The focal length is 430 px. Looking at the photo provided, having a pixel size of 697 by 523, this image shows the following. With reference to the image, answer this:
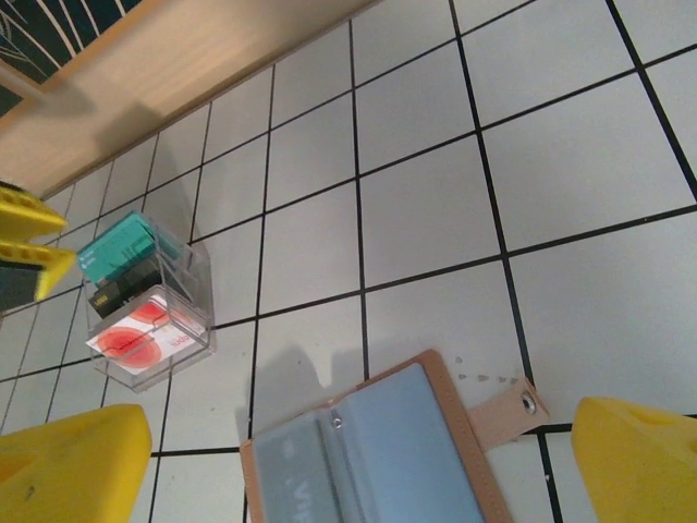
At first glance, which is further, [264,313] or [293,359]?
[264,313]

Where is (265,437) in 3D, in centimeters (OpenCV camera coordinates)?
(-5.7, 11.8, 29.5)

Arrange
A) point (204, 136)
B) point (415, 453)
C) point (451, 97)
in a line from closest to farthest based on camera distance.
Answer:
1. point (415, 453)
2. point (451, 97)
3. point (204, 136)

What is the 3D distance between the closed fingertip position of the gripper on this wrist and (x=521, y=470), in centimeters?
16.6

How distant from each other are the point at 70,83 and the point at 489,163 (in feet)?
1.80

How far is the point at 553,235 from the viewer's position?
0.25m

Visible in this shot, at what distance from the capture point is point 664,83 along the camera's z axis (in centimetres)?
24.9

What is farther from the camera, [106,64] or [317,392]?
[106,64]

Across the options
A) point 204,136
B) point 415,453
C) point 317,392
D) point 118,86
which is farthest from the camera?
point 118,86

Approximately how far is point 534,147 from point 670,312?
0.13 m

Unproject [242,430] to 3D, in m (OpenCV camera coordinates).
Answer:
(-0.079, 0.123, 0.320)

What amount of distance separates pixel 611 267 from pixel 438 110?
174 millimetres

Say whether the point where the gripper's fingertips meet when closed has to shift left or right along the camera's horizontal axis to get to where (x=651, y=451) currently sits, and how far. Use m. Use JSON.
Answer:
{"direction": "right", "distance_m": 0.047}

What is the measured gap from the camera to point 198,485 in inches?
12.71

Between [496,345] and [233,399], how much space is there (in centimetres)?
20.5

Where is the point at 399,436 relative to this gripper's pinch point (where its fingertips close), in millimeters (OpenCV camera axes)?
(28, 65, 159)

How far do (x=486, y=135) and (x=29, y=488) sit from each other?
305 millimetres

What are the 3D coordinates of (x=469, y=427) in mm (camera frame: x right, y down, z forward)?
(67, 88, 234)

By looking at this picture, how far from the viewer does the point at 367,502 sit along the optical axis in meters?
0.24

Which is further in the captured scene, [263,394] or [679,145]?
[263,394]

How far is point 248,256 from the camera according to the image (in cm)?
38.7

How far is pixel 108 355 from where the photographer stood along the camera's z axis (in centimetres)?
38.1

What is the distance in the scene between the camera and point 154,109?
587 millimetres

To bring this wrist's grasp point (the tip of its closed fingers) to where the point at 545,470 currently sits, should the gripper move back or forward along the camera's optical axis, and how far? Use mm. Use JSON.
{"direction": "forward", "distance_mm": 119}

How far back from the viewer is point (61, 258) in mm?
311

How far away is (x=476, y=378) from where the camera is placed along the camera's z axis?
0.805 feet
